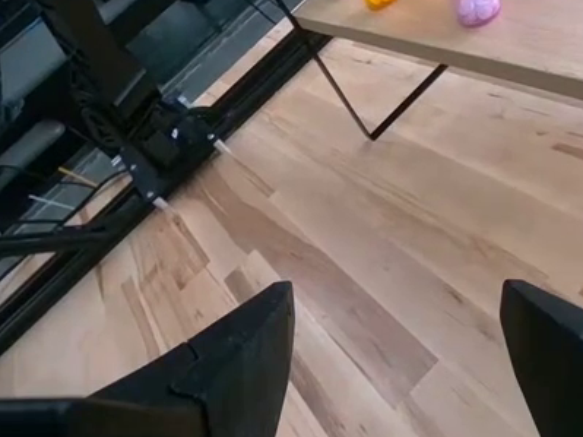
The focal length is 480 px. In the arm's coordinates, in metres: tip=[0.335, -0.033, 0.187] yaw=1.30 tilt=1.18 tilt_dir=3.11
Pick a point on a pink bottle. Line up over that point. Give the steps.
Pink bottle: pixel (482, 12)
Spot straight below the gripper: below the picture
Offset right in the picture ~ 0.039 m
Offset up in the picture ~ 0.185 m
Picture right, in the arm's axes = (cos(yaw), sin(yaw)) = (cos(1.30), sin(1.30)) = (0.267, 0.964)
Picture up, in the arm's axes = (-sin(yaw), cos(yaw)) = (-0.964, 0.267)
Move = offset right * picture right + offset up * picture up = 0.039 * (0.267, 0.964) + 0.185 * (-0.964, 0.267) = (-0.168, 0.087) m
Goal = tip + move = (0.335, -0.033) + (-0.168, 0.087) = (0.167, 0.054) m
Distance to move = sqrt((-0.168)**2 + 0.087**2) = 0.189 m
Lined up already (within 0.02 m)? 0.189 >= 0.02, so no
